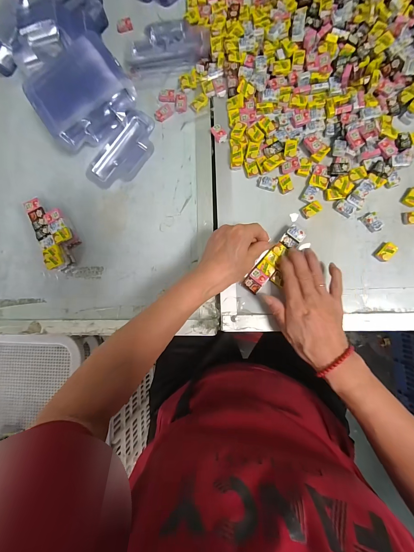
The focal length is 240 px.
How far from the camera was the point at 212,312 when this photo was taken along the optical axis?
372mm

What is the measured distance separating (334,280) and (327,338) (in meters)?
0.080

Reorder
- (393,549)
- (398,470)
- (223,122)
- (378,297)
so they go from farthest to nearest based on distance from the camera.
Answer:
(223,122)
(378,297)
(398,470)
(393,549)

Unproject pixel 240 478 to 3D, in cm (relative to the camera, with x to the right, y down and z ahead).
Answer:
(2.8, 17.3, 20.7)

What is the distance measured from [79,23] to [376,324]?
2.138 ft

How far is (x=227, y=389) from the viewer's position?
0.364 metres

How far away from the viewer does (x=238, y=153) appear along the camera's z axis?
368mm

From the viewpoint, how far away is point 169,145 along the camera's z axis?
1.323ft

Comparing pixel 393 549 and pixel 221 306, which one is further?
pixel 221 306

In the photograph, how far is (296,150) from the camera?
14.53 inches

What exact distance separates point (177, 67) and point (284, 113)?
7.87 inches

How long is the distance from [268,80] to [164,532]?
53.7 centimetres

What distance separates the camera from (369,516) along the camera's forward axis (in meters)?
0.188

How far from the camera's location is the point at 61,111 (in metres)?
0.364

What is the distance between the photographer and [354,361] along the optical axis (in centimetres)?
28.5

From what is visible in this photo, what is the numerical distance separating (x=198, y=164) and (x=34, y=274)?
336 millimetres

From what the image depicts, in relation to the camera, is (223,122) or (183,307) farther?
(223,122)

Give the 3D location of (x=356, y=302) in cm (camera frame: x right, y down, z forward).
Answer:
(21.7, 3.9, 34.9)

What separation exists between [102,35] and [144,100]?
151 millimetres

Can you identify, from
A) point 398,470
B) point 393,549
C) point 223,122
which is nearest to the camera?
point 393,549

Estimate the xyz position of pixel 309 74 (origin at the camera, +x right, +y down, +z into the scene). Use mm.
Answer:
(153, -300, 360)

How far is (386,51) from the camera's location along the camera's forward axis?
0.353 m

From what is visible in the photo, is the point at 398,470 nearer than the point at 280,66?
Yes
